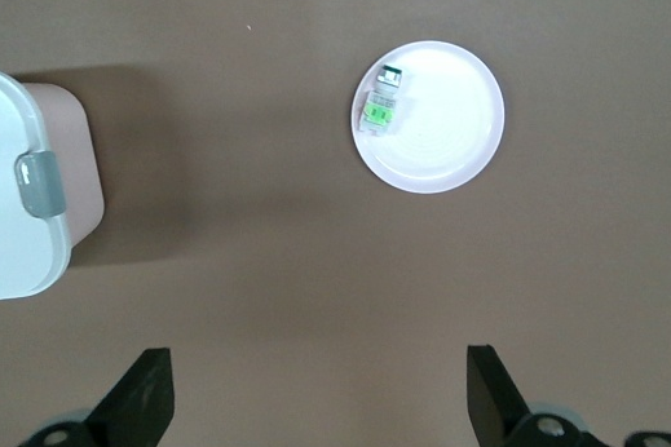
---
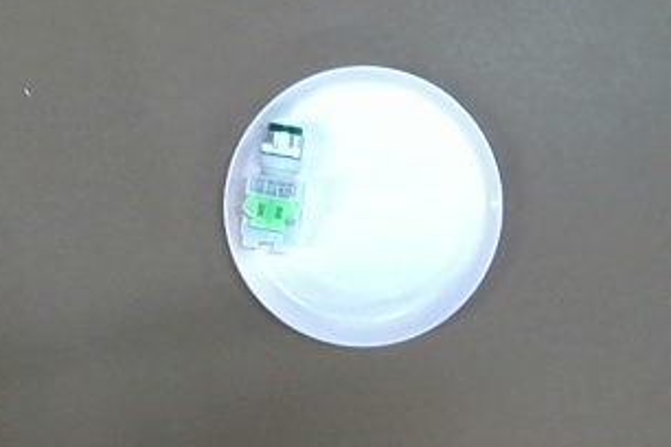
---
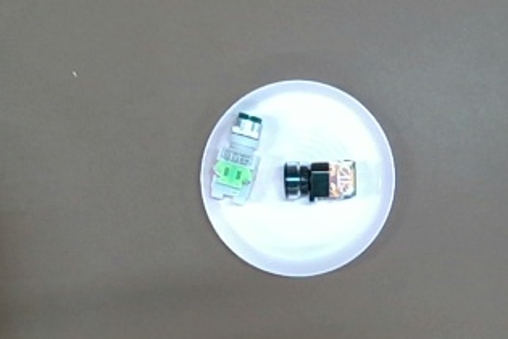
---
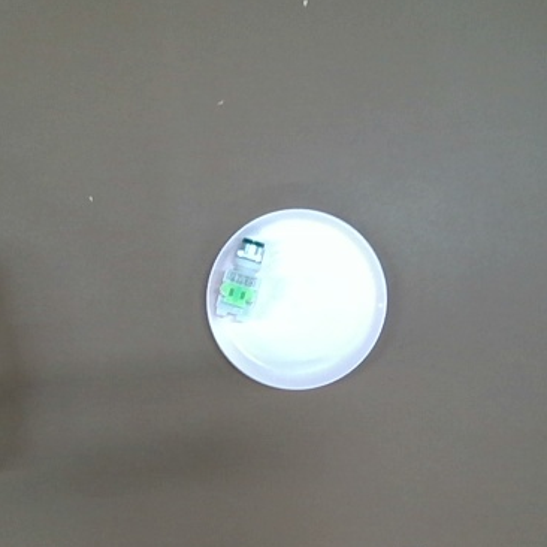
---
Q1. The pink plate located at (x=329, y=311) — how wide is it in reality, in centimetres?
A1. 18.7

